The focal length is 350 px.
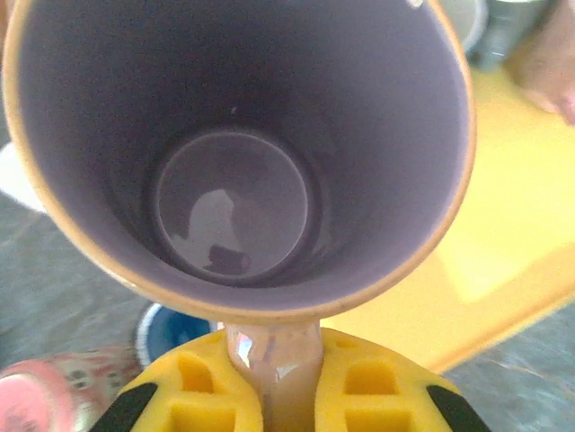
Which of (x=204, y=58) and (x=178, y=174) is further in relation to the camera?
(x=178, y=174)

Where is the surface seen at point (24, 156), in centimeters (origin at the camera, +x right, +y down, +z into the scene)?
(-4.0, -0.9, 5.3)

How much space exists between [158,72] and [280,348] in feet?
0.281

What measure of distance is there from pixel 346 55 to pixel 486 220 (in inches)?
11.02

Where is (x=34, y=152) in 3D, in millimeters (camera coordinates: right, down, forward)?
(-40, -10, 55)

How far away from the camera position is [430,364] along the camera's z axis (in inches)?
11.75

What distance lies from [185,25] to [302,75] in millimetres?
36

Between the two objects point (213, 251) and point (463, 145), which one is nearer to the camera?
point (463, 145)

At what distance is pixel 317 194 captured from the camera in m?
0.140

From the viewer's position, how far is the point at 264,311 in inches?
2.19

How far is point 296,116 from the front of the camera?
0.129 meters

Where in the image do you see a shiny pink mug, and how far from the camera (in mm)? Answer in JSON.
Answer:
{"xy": [234, 153], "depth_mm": 146}

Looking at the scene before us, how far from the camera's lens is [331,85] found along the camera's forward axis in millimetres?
106

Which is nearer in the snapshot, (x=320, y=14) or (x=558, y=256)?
(x=320, y=14)

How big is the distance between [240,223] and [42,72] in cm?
9.0

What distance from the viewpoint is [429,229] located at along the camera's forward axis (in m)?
0.064

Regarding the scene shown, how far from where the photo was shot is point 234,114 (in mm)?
137

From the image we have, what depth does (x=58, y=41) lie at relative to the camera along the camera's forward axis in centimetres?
6.7
